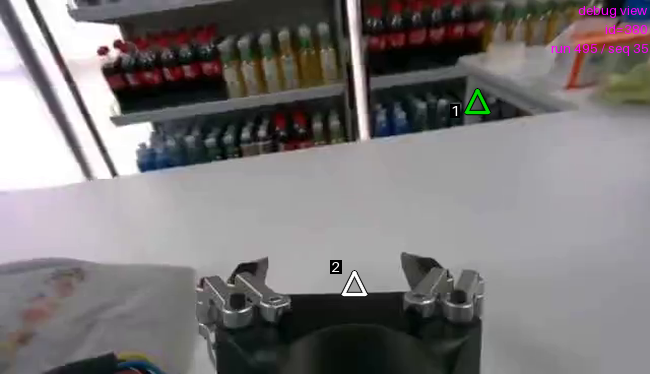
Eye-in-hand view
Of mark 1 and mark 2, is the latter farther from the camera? No
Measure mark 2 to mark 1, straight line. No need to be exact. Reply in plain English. The estimated distance from mark 1 to mark 2 is 0.93 meters.
